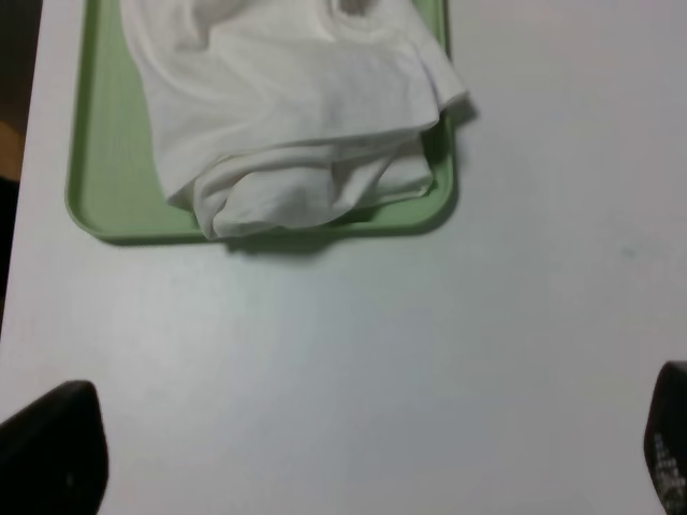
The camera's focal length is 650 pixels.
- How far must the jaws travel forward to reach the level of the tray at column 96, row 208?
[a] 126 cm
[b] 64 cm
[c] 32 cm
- [c] 32 cm
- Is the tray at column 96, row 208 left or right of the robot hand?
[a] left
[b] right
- [a] left
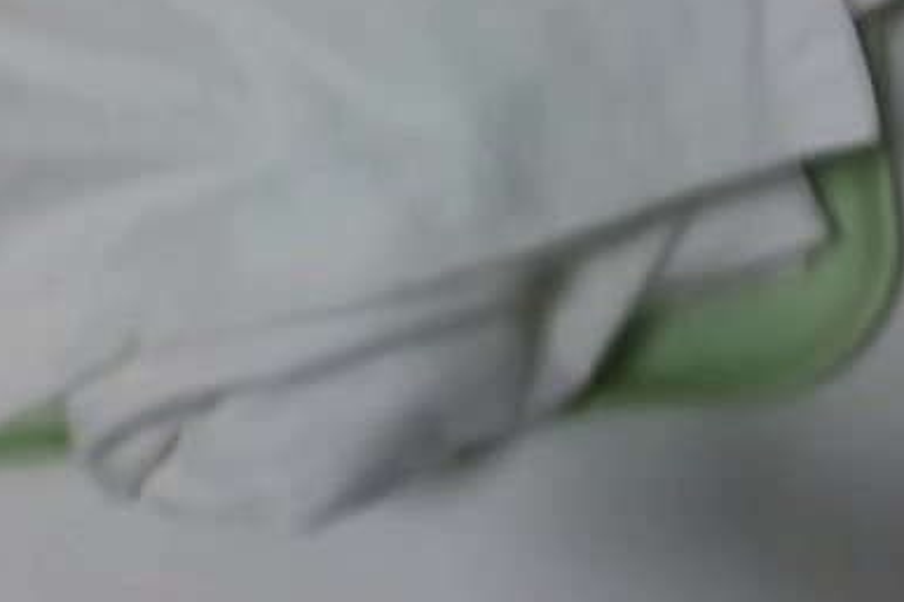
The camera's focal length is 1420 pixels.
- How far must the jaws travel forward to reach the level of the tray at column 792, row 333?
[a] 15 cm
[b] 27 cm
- [a] 15 cm
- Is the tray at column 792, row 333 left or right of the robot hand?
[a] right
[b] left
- [a] right
